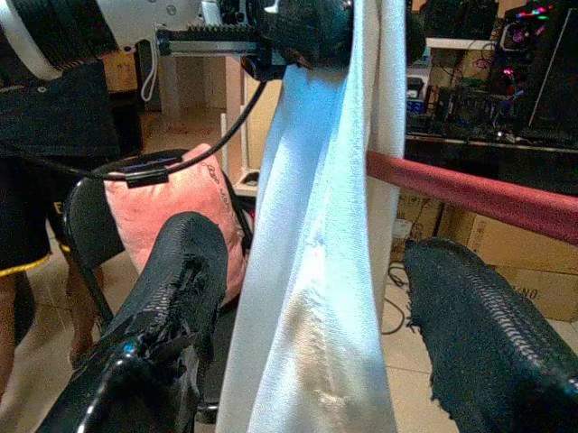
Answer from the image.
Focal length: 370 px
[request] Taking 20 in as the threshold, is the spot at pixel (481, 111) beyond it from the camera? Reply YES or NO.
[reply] YES.
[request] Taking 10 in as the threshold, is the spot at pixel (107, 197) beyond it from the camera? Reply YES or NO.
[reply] YES.
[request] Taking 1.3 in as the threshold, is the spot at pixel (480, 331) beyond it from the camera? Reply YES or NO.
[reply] YES.
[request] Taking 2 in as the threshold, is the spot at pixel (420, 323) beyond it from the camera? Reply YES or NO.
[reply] YES.
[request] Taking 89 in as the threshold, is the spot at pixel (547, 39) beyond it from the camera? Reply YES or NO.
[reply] NO.
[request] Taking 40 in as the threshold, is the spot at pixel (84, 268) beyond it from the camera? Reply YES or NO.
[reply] NO.
